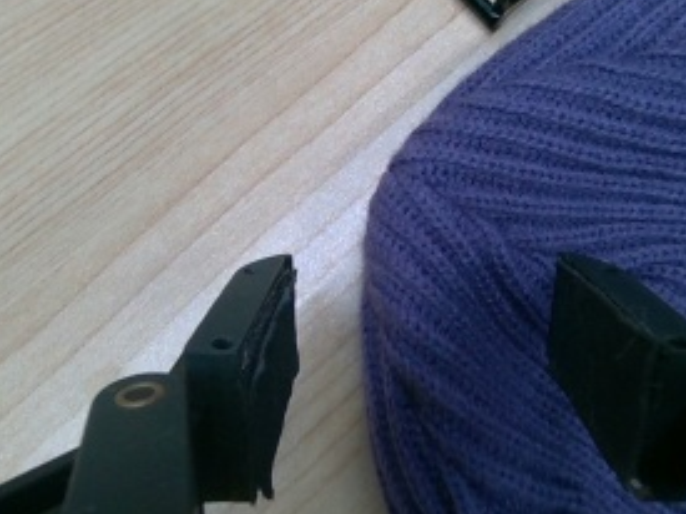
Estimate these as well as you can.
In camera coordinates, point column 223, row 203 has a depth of 13.8 centimeters.
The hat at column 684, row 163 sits 10.3 centimeters from the camera.
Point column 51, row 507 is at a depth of 6.3 centimeters.
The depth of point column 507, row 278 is 9.7 centimeters.
